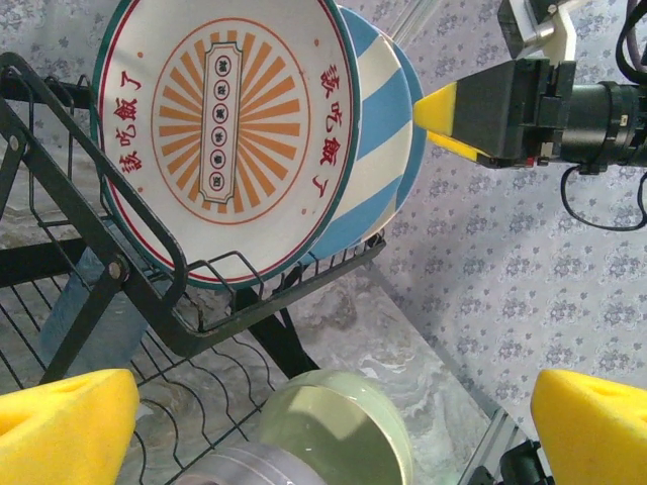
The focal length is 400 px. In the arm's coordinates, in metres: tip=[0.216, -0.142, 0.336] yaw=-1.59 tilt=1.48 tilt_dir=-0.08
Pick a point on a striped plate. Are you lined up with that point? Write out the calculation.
Striped plate: pixel (378, 130)
Spot straight below the gripper: below the image
Offset right in the image ≈ 0.027 m
Offset up in the image ≈ 0.215 m
Image right, in the arm's axes = (cos(yaw), sin(yaw)) = (cos(-1.59), sin(-1.59)) = (-0.019, -1.000)
Image up, in the arm's axes = (-sin(yaw), cos(yaw)) = (1.000, -0.019)
Move = offset right × image right + offset up × image up = 0.027 × (-0.019, -1.000) + 0.215 × (1.000, -0.019) = (0.214, -0.031) m
New position = tip + move = (0.216, -0.142) + (0.214, -0.031) = (0.430, -0.173) m
Distance to move = √(0.214² + (-0.031)²) = 0.216 m
Lined up (within 0.02 m)? 0.216 ≥ 0.02, so no
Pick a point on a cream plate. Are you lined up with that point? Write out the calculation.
Cream plate: pixel (226, 130)
Spot straight below the gripper: below the image
Offset right in the image ≈ -0.059 m
Offset up in the image ≈ 0.185 m
Image right, in the arm's axes = (cos(yaw), sin(yaw)) = (cos(-1.59), sin(-1.59)) = (-0.019, -1.000)
Image up, in the arm's axes = (-sin(yaw), cos(yaw)) = (1.000, -0.019)
Move = offset right × image right + offset up × image up = -0.059 × (-0.019, -1.000) + 0.185 × (1.000, -0.019) = (0.186, 0.055) m
New position = tip + move = (0.216, -0.142) + (0.186, 0.055) = (0.402, -0.087) m
Distance to move = √(0.186² + 0.055²) = 0.194 m
Lined up (within 0.02 m)? 0.194 ≥ 0.02, so no
